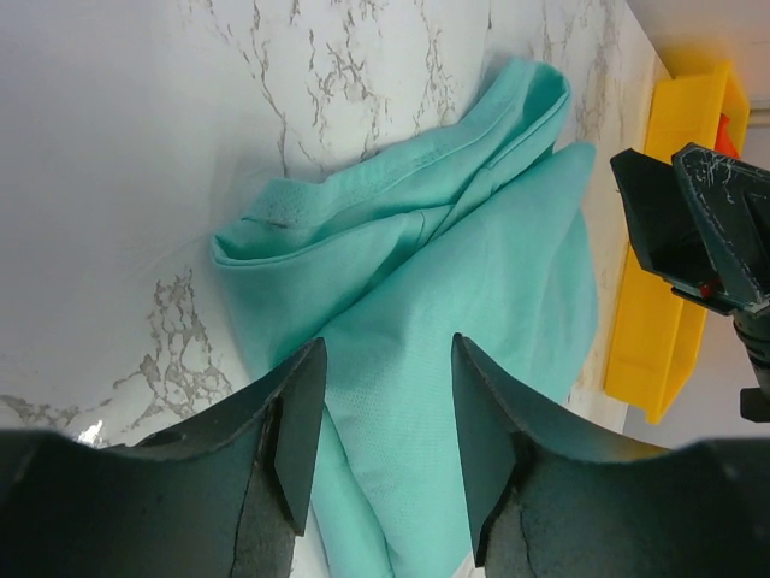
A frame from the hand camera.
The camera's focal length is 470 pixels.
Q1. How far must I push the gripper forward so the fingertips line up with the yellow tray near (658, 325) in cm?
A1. 20.4

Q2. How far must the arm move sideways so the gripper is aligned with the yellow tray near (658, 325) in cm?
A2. 28.2 to the right

